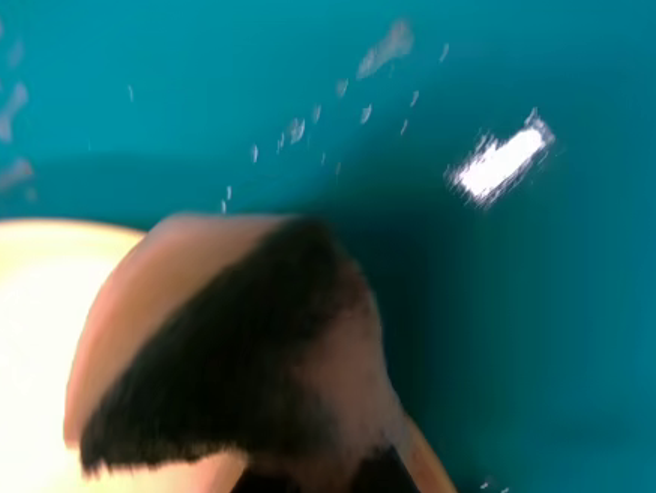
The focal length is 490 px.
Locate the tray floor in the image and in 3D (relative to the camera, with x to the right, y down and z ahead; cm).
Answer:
(569, 283), at (5.1, 0.8, 10.2)

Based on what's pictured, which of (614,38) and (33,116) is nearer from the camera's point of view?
(614,38)

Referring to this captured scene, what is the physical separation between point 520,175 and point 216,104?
70mm

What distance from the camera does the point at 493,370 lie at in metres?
0.105

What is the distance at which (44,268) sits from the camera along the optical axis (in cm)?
12.1

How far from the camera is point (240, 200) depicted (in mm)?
113

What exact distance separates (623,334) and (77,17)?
145 millimetres

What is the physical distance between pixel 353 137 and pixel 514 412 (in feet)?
0.228

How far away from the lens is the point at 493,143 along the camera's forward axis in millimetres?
104

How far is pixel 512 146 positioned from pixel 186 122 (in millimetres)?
74

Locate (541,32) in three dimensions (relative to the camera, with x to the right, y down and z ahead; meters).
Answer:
(0.045, -0.045, 0.102)

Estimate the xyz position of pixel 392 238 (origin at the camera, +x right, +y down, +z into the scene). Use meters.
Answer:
(0.014, -0.002, 0.108)

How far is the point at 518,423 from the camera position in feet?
0.342

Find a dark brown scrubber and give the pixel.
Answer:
(240, 335)

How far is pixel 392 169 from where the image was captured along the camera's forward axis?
4.25 inches

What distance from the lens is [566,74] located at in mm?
102

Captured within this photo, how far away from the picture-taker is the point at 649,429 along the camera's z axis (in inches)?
3.95
